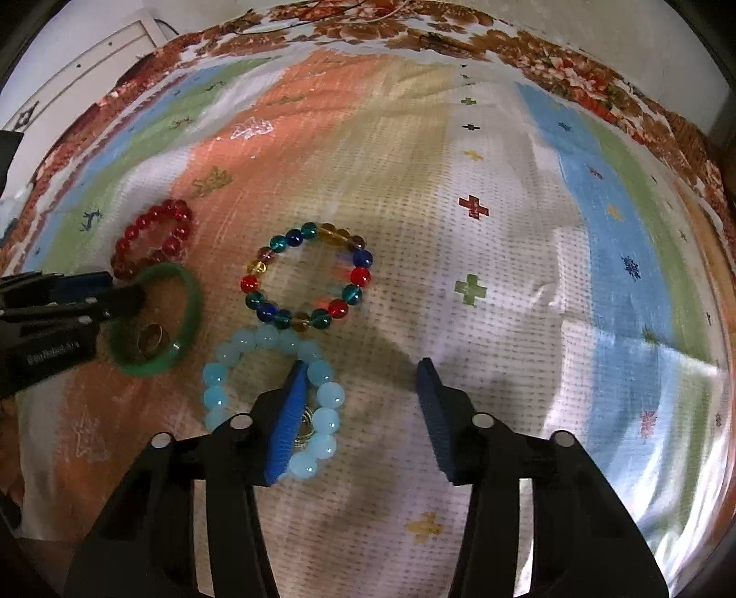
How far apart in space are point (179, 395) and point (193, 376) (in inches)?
0.53

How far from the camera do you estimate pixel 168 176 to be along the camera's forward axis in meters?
0.183

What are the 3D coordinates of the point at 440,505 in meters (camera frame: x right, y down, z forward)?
(0.030, 0.084, 0.092)

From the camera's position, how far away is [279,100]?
234 mm

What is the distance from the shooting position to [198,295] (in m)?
0.136

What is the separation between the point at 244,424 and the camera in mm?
74

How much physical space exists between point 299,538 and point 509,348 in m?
0.128

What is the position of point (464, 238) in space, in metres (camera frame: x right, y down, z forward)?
(0.054, -0.035, 0.147)

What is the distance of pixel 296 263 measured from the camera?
0.143 metres

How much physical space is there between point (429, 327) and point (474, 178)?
114 millimetres

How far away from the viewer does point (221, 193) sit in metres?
0.172

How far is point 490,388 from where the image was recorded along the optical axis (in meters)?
0.113

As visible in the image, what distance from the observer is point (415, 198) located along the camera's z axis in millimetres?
160

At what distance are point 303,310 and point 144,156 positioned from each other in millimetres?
279

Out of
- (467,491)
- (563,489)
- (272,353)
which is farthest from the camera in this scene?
(272,353)

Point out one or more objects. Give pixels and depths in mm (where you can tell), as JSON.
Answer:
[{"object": "green bangle", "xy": [193, 299]}, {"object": "cloth", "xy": [506, 275], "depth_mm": 136}, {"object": "gold ring", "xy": [152, 338]}, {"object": "dark red bead bracelet", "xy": [134, 232]}, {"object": "white cabinet", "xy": [92, 60]}, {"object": "light blue bead bracelet", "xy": [213, 373]}]

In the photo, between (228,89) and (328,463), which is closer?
(328,463)

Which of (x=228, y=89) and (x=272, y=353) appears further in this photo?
(x=228, y=89)
